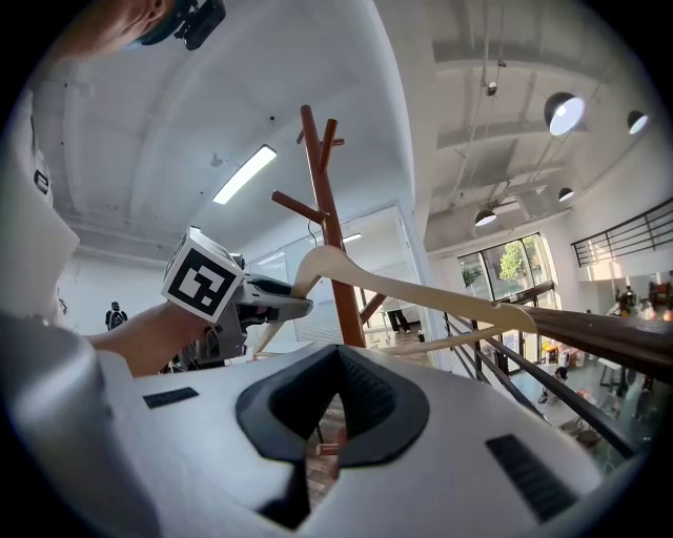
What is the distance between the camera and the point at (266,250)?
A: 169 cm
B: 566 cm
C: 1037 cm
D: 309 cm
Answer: D
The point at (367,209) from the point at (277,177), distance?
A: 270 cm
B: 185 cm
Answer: B
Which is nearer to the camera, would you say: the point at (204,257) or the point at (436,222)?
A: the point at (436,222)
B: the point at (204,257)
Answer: B
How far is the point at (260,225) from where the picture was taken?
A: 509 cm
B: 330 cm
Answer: B
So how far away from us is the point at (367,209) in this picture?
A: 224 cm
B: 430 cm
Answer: A
